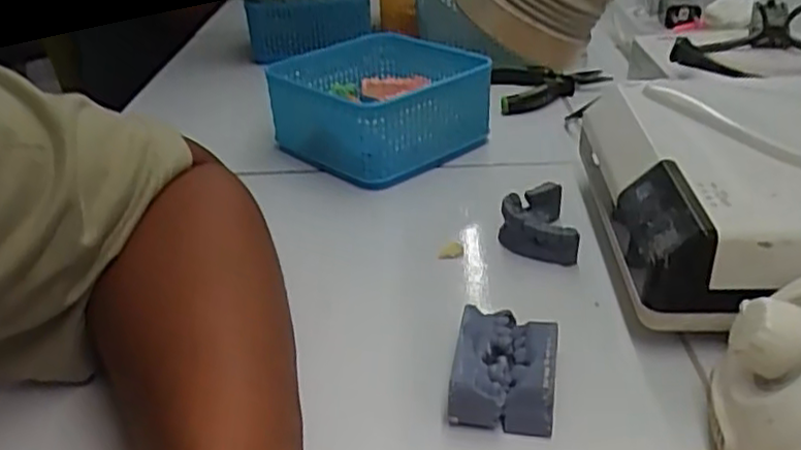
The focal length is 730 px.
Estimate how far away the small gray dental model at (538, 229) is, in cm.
43.6
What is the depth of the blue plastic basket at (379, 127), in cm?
53.9
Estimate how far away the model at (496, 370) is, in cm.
32.0
